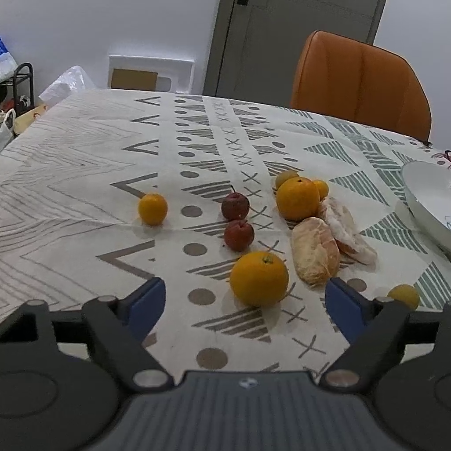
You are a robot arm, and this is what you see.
Q: Ignore everything else; how wide is the small brownish round fruit located at (239, 234)? Report lengths in inches. Roughly is fine.
A: 1 inch
Q: Judging from the image, how far is the small brownish round fruit located at (239, 234) from the rack located at (24, 73)? Report lengths in inches. Roughly is fine.
A: 73 inches
Q: Given the small brownish round fruit located at (239, 234) and the rack located at (24, 73), return the one farther from the camera.
A: the rack
